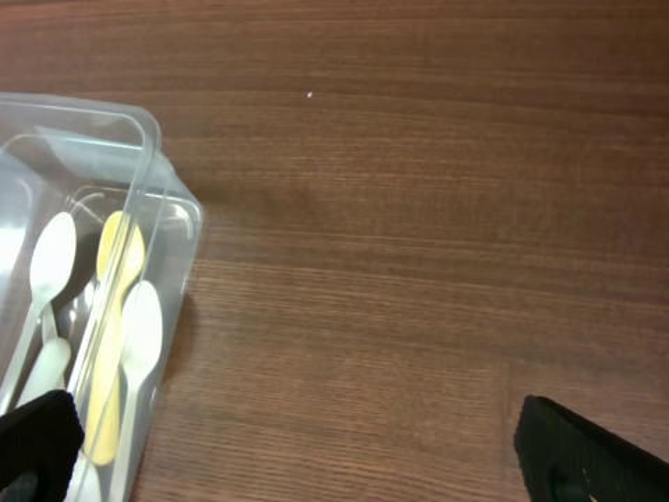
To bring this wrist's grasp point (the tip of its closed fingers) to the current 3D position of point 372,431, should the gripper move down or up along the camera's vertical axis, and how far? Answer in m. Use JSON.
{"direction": "down", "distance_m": 0.069}

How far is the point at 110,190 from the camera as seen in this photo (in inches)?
12.45

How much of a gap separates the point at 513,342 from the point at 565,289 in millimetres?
44

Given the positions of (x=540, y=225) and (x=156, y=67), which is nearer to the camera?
(x=540, y=225)

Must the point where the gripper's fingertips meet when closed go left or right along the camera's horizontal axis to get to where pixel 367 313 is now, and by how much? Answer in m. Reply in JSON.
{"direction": "right", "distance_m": 0.028}

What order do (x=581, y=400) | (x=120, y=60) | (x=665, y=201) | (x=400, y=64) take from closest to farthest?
(x=581, y=400) < (x=665, y=201) < (x=400, y=64) < (x=120, y=60)

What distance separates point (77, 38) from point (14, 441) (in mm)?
401

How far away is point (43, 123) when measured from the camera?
24.5 centimetres

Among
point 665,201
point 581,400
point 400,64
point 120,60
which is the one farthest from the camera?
point 120,60

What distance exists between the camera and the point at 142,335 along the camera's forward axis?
0.270 m

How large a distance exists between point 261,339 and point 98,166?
15.7 centimetres

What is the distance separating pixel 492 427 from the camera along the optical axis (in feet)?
0.846

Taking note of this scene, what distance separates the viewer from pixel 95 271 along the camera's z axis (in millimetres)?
303

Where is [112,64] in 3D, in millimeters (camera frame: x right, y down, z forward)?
(-182, -153, 354)

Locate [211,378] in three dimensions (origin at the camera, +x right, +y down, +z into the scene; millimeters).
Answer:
(-77, 80, 277)

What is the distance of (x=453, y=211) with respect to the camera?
0.967ft

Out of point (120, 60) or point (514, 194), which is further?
point (120, 60)

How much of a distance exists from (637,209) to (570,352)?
97 mm

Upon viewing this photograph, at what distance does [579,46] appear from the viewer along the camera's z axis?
0.320m

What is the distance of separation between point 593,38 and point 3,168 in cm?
40.2

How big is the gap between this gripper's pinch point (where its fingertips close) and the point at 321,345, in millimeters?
184

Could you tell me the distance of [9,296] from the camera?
304mm

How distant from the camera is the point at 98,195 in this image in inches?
12.50

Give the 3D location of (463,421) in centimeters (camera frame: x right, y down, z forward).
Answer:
(7.2, 9.6, 26.0)

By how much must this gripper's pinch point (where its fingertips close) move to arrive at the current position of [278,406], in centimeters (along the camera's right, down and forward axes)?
(-2.6, 5.9, 17.5)

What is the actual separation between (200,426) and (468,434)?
15.7 centimetres

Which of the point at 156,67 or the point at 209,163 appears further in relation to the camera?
the point at 156,67
